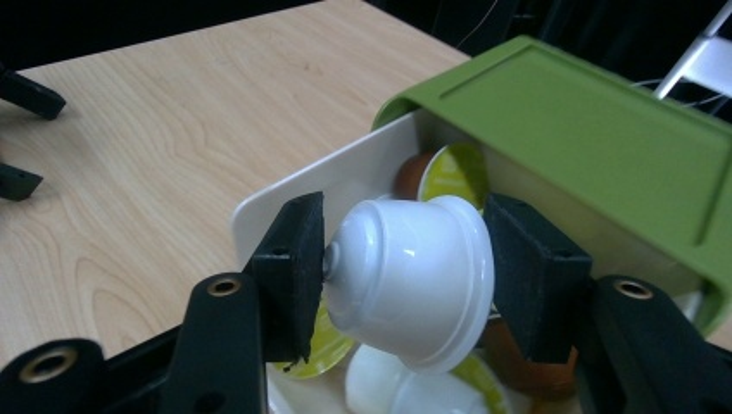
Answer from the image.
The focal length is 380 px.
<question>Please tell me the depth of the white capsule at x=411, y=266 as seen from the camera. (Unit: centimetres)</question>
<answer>7.7 centimetres</answer>
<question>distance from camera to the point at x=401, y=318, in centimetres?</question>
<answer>7.8 centimetres</answer>
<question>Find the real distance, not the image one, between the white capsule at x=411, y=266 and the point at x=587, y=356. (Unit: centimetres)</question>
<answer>3.6 centimetres</answer>
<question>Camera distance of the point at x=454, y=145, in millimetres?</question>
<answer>186 millimetres</answer>
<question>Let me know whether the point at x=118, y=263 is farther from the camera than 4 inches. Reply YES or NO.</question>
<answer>YES</answer>
